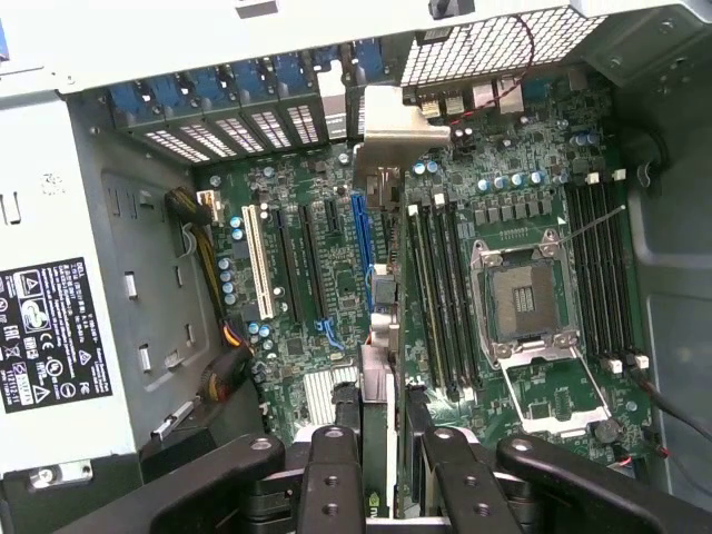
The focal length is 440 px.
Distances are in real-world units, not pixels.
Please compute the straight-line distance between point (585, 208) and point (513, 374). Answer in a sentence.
From point (585, 208) to point (513, 374) it is 140 millimeters.
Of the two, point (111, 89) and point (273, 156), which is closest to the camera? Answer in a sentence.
For point (111, 89) versus point (273, 156), closer to the camera is point (111, 89).
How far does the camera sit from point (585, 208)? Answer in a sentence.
In this image, the depth of point (585, 208) is roughly 334 millimeters.
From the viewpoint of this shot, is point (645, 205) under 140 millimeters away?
No.
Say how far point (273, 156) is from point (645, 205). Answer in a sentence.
The distance separating point (273, 156) and point (645, 205) is roughly 283 millimeters.
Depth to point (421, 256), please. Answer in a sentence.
The z-distance from the camera to point (421, 256) is 335 millimeters.
